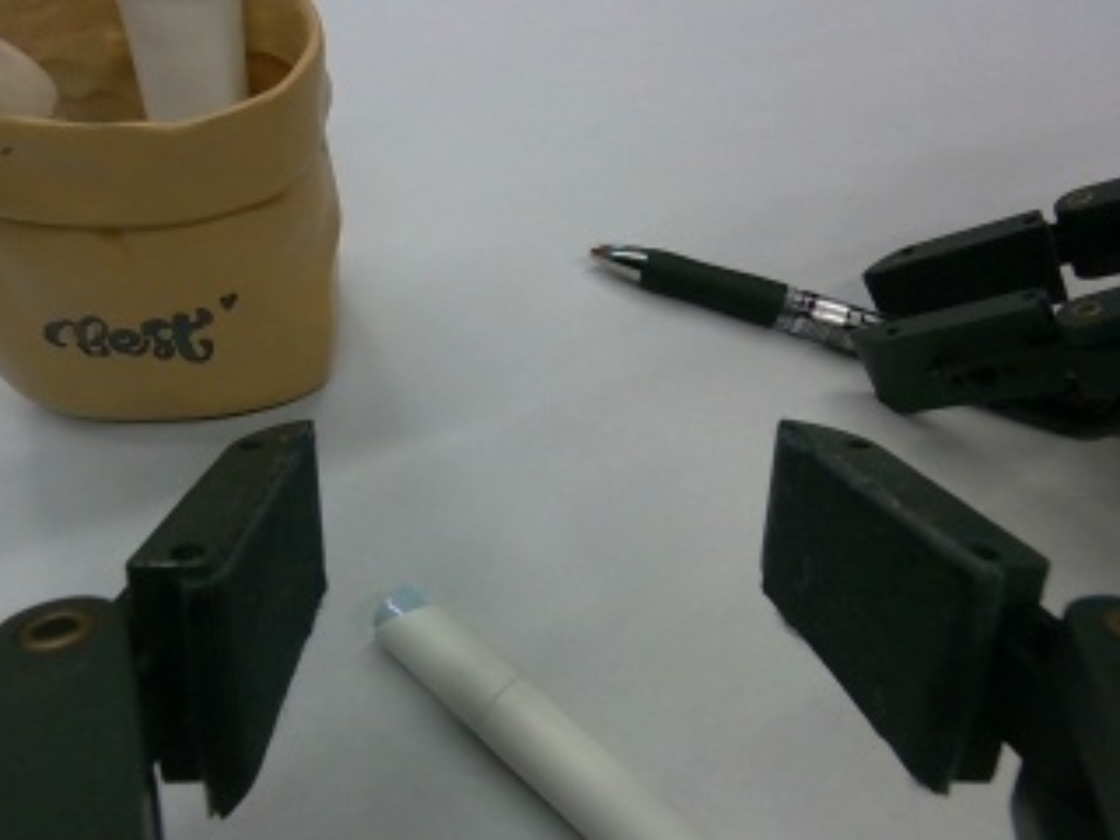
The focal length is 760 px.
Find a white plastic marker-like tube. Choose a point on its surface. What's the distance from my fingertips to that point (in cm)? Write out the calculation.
Where the fingertips would meet: pixel (551, 464), depth ≈ 11.2 cm
White plastic marker-like tube: pixel (523, 726), depth ≈ 13.0 cm
Ahead = object depth - fingertip depth = 13.0 - 11.2 = 1.8 cm
Right of the fingertips ≈ -0.3 cm
Down from the fingertips ≈ 4.6 cm
Straight-line distance = √(ahead² + right² + down²) = √(1.8² + (-0.3)² + 4.6²) = 4.9 cm
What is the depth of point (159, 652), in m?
0.07
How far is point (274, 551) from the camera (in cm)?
8.1
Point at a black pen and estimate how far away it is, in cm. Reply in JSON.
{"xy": [754, 299], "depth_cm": 20.8}
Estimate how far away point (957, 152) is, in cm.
28.7
